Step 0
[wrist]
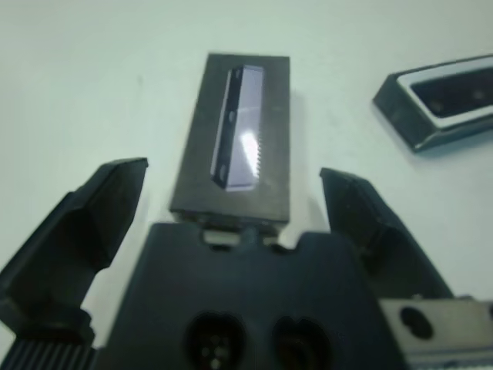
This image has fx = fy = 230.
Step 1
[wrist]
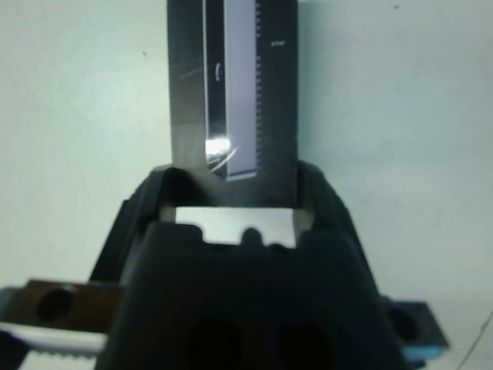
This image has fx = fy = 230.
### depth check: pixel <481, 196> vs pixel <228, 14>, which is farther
pixel <481, 196>

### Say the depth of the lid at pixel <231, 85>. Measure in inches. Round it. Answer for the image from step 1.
4 in

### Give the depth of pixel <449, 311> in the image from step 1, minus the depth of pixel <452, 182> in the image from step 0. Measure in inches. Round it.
1 in

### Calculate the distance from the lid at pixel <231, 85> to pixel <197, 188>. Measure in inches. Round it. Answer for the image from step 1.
2 in

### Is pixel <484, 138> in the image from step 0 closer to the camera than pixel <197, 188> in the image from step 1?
no

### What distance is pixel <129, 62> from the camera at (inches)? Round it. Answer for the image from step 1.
6 in

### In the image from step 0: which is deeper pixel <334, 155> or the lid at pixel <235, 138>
pixel <334, 155>

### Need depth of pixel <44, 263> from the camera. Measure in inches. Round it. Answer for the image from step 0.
2 in

